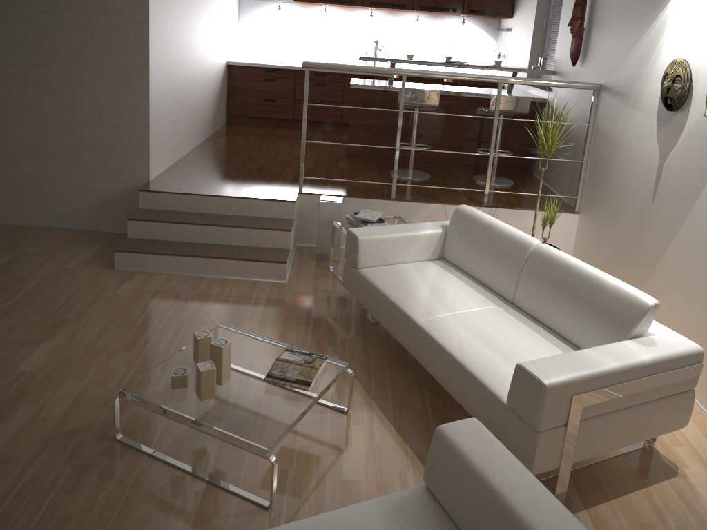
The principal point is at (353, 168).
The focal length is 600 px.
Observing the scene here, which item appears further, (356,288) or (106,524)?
(356,288)

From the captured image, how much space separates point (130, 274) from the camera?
13.8 feet

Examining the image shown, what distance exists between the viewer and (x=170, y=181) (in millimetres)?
4919

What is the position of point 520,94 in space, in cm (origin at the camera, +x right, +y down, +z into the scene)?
(169, -75, 614)

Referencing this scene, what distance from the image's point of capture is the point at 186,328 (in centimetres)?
353

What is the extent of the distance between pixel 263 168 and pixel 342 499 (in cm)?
360

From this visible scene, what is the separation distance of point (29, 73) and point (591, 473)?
459cm

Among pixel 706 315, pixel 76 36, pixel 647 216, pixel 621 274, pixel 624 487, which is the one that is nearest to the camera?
pixel 624 487

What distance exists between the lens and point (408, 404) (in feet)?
9.77

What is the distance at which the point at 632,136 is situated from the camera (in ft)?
13.5

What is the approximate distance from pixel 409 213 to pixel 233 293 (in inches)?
63.8

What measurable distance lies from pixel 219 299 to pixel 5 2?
2.82m

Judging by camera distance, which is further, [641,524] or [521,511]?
[641,524]

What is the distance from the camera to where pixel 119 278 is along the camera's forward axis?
13.5 feet

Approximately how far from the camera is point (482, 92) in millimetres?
6130

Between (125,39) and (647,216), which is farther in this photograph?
(125,39)

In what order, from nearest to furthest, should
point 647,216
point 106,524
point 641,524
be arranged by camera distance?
point 106,524
point 641,524
point 647,216

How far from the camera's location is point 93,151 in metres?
4.83

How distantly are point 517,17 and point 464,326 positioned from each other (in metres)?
5.21

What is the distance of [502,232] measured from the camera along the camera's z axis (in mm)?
3433

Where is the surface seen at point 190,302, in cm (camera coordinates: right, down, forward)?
(-104, 86, 386)

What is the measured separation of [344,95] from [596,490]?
18.9 feet

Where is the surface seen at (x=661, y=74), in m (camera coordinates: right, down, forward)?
(1.93, -0.59, 3.79)
